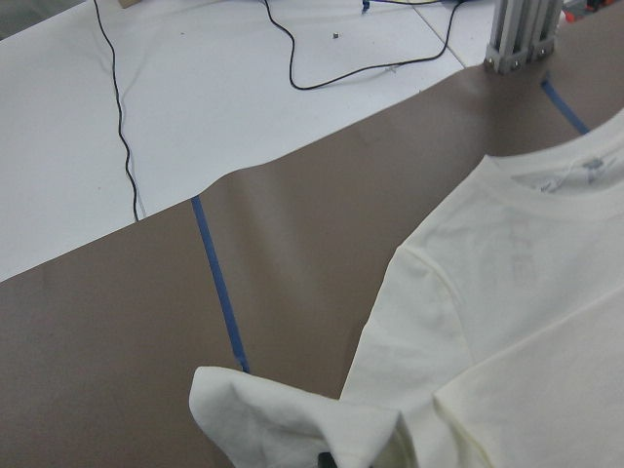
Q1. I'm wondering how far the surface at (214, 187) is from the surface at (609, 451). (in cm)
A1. 43.7 centimetres

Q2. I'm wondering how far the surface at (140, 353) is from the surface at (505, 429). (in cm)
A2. 33.3 centimetres

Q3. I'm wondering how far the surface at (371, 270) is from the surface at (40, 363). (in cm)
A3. 35.1 centimetres

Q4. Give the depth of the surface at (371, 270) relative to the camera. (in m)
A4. 0.435 metres

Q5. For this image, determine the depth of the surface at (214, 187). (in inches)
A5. 20.5 inches

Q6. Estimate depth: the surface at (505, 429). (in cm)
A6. 34.8 centimetres

